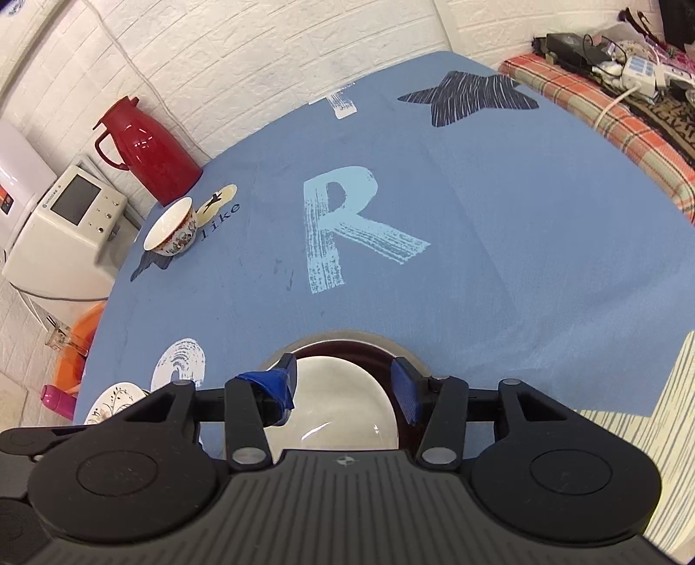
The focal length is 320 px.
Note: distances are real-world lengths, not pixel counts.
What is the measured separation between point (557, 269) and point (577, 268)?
0.054 feet

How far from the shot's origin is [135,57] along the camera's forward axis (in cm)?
49.7

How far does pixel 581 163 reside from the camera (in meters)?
0.245

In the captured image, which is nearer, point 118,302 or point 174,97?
point 118,302

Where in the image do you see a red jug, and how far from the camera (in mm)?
(148, 152), 600 mm

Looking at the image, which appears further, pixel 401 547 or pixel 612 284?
pixel 612 284

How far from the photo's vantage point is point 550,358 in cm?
17.5

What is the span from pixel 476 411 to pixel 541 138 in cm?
33.4

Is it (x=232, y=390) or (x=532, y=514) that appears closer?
(x=532, y=514)

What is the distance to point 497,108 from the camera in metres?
0.355

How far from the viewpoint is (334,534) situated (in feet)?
0.121

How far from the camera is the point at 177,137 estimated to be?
687mm

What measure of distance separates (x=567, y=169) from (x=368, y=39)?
1.866 feet

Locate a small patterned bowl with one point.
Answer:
[172, 228]

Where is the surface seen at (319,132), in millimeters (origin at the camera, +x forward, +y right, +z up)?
(528, -49, 266)

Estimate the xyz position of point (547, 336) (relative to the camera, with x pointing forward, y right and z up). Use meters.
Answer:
(0.184, 0.133, -0.035)

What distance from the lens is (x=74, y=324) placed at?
766 mm

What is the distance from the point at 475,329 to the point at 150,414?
201mm

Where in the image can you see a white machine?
(65,230)

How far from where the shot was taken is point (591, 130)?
0.858ft
